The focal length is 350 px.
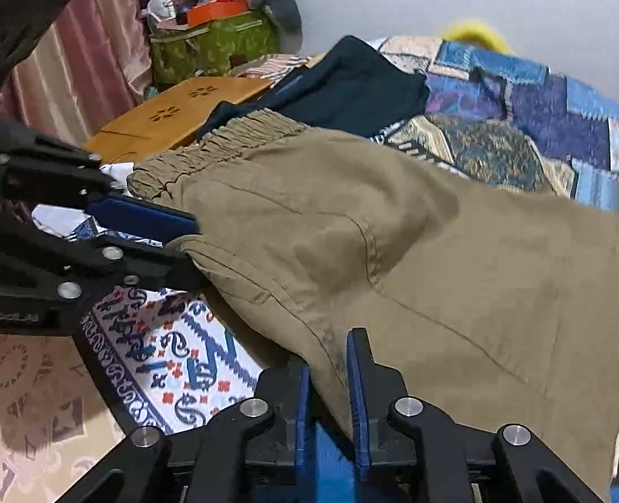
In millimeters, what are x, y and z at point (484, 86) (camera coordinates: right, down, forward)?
(332, -318, 558)

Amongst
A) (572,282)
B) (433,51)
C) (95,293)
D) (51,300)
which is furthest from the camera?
(433,51)

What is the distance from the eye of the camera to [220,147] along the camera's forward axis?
0.892 feet

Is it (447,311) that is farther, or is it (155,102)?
(155,102)

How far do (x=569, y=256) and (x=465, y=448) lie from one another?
0.833 feet

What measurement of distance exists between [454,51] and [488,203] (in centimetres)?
57.0

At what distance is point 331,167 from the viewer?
250 mm

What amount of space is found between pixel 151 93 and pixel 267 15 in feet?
2.400

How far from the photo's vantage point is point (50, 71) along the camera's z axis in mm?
1124

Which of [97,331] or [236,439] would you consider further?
[97,331]

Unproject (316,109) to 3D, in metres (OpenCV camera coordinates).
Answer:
(0.008, -0.210, 0.489)

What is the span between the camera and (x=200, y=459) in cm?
6.1

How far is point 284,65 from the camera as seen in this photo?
1.009 meters

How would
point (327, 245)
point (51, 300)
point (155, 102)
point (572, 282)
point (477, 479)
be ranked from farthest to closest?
point (155, 102), point (572, 282), point (327, 245), point (51, 300), point (477, 479)

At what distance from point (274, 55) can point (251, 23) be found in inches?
21.63

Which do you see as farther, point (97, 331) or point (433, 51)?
point (433, 51)

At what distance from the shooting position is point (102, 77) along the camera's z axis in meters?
1.361

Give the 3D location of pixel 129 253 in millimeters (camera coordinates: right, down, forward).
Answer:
(-70, 1, 124)

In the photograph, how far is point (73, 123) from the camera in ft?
4.301

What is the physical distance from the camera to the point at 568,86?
505mm

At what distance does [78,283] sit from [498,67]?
802 mm

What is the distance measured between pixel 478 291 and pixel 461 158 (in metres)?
0.211

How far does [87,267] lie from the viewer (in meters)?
0.103
